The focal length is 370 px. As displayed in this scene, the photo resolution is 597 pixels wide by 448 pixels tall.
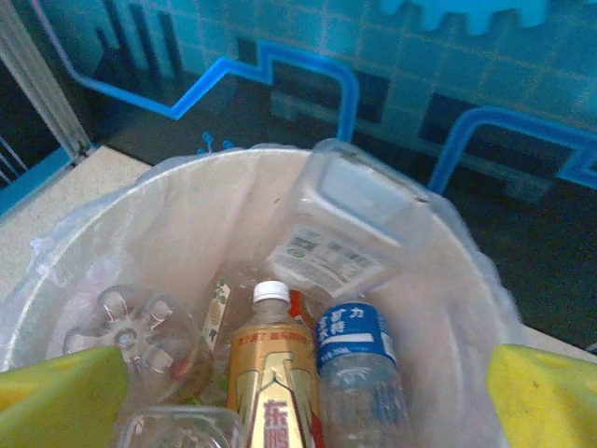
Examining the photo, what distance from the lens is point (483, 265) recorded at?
211 millimetres

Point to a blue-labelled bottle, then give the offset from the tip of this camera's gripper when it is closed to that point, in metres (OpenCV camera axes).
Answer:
[354,348], offset (0.039, 0.056, 0.180)

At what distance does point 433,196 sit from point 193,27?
33.8cm

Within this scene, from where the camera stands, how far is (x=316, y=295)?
0.312 meters

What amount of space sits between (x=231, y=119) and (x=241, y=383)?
0.353 m

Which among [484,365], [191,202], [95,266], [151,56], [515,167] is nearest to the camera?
[484,365]

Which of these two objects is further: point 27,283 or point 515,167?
point 515,167

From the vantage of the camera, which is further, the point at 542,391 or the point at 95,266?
the point at 95,266

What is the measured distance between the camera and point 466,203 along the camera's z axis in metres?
0.407

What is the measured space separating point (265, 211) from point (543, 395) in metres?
0.263

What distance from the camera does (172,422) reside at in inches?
6.76

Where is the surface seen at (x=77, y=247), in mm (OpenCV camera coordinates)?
(-137, 12, 224)

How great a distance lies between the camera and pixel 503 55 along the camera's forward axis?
0.944 feet

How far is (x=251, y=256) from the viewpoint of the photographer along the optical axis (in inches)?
14.06

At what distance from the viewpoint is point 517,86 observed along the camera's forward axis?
0.979 feet

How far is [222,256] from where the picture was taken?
1.108 ft

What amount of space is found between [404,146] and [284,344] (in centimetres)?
25.1

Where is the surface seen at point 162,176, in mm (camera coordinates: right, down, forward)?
(-96, -36, 255)

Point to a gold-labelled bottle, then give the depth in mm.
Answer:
[275,374], 243 mm
